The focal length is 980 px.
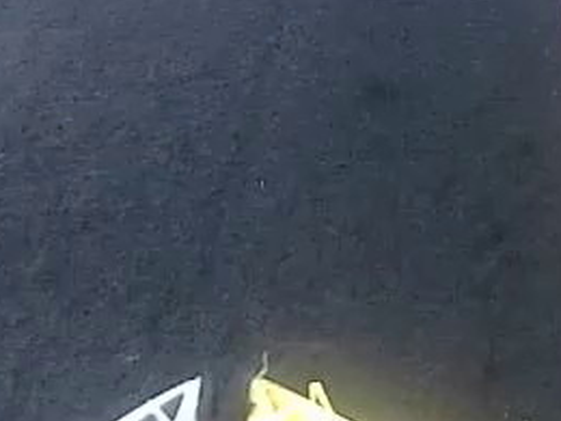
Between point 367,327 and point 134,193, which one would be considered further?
point 134,193

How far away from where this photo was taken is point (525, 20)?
1.023 ft

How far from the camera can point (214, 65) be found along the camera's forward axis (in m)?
0.311

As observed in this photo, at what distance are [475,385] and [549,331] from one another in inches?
0.93

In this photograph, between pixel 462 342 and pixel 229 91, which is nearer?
pixel 462 342

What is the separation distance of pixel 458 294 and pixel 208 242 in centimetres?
6.7

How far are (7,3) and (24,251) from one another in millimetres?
118

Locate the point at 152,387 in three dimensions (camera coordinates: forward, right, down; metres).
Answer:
(0.231, -0.030, 0.042)

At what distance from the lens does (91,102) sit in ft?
0.998

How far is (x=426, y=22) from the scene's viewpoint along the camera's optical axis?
0.315m

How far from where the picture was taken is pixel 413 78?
11.71 inches

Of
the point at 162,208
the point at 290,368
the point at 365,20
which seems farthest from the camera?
the point at 365,20

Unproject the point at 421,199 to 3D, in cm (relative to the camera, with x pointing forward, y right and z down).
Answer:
(26.4, 3.8, -0.3)

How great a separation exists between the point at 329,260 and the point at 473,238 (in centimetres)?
3.8

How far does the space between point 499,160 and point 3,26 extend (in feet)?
0.568

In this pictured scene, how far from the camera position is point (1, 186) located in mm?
282

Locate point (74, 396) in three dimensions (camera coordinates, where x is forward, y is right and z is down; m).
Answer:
(0.231, -0.048, 0.044)

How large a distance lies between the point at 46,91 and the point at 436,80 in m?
0.121

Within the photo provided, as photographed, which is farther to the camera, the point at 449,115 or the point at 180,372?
the point at 449,115

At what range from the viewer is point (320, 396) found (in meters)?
0.224

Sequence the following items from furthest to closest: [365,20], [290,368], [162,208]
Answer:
[365,20] → [162,208] → [290,368]

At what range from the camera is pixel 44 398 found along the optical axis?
0.761ft

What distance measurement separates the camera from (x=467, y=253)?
24.9 centimetres
